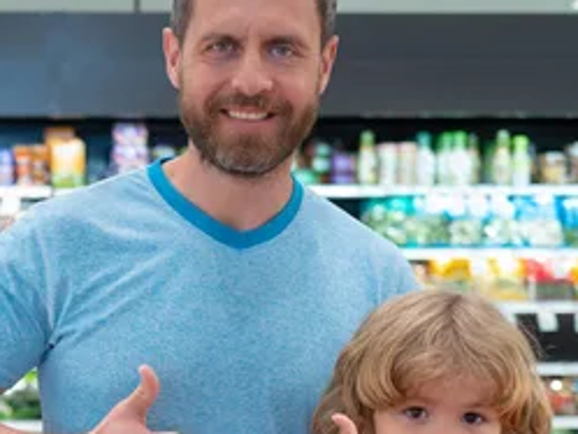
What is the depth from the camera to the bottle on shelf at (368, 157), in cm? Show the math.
Edge pixels: (365, 130), (367, 185)
Real span across the view ≈ 22.6 cm
Span in pixels = √((367 − 365)² + (185 − 130)²) = 55 px
Focal length ≈ 1250 px
Depth = focal length × real span / span in pixels = 1250 × 22.6 / 55 = 513.6 cm
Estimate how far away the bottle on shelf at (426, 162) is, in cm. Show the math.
Edge pixels: (425, 131), (425, 186)
Real span across the view ≈ 22.5 cm
Span in pixels = 186 − 131 = 55 px
Depth = focal length × real span / span in pixels = 1250 × 22.5 / 55 = 511.4 cm
